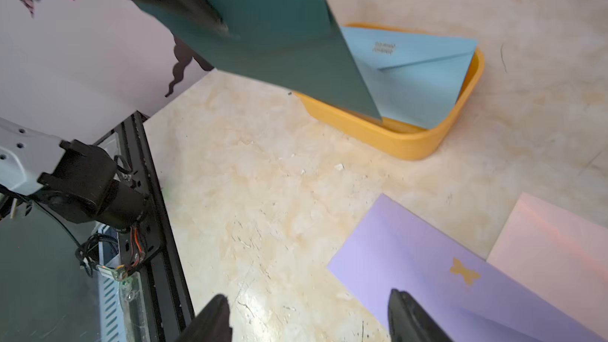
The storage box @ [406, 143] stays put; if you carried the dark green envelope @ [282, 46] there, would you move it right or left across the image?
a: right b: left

a

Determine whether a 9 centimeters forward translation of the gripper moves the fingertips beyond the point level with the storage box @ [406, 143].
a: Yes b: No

b

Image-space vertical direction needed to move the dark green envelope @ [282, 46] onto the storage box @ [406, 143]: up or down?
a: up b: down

b

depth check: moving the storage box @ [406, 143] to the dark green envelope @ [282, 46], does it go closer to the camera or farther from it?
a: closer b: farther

a

